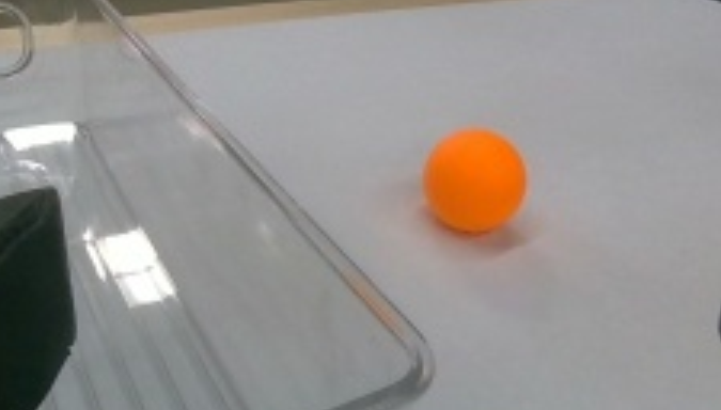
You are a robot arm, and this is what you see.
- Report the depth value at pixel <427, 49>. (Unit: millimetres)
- Approximately 456 mm
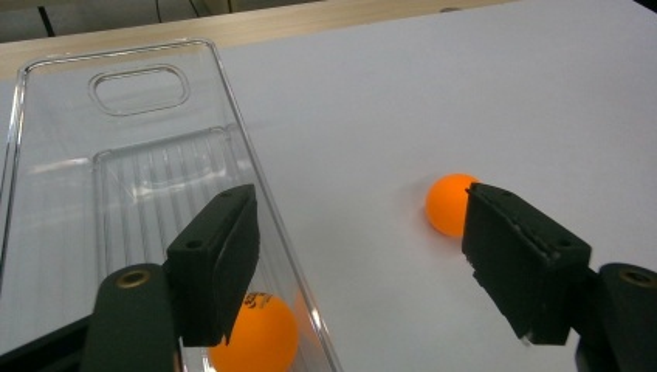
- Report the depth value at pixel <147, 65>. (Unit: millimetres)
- Approximately 206 mm
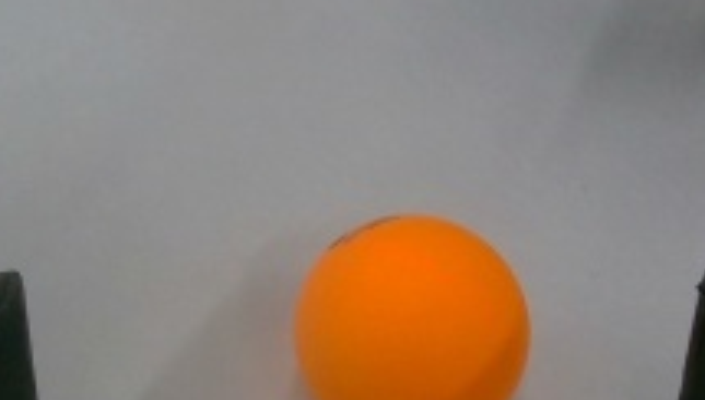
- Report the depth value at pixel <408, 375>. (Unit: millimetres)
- Approximately 110 mm
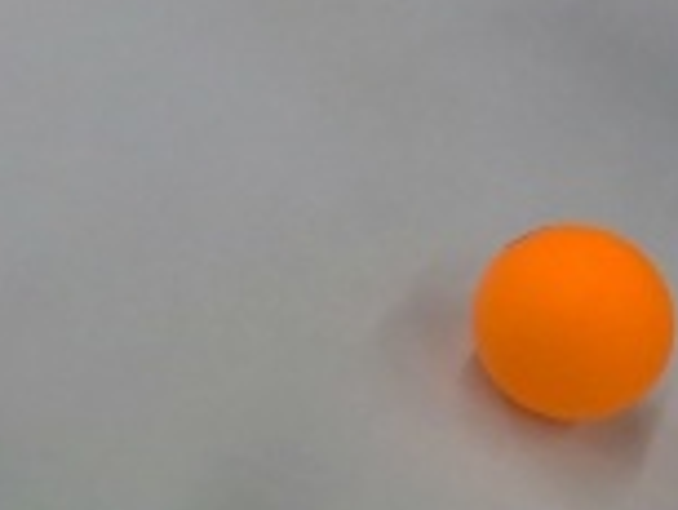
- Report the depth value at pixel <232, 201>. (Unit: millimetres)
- Approximately 246 mm
